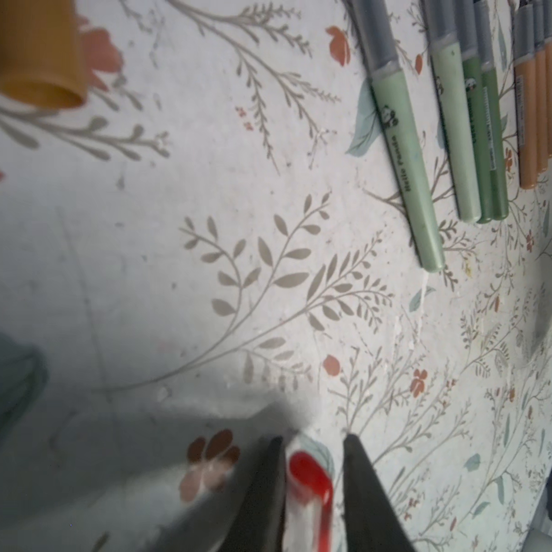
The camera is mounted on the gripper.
1. What move do the gripper fingers need, in their own frame, to reach the pen cap at (371, 41)? Measure in millimeters. Format: JSON Positive means right and up and forward.
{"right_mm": 21, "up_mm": 108, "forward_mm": 69}
